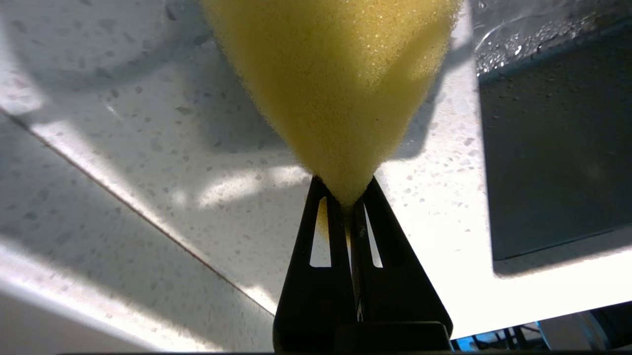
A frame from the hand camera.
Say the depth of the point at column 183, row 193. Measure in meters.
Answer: 0.142 meters
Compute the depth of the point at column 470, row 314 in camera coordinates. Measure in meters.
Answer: 0.266 meters
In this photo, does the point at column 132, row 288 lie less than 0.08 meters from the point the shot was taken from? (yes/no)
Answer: No
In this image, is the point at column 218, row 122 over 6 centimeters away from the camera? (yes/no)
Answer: Yes
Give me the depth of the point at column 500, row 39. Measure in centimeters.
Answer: 32.8 centimeters
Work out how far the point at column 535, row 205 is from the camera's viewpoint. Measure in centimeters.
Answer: 25.4 centimeters
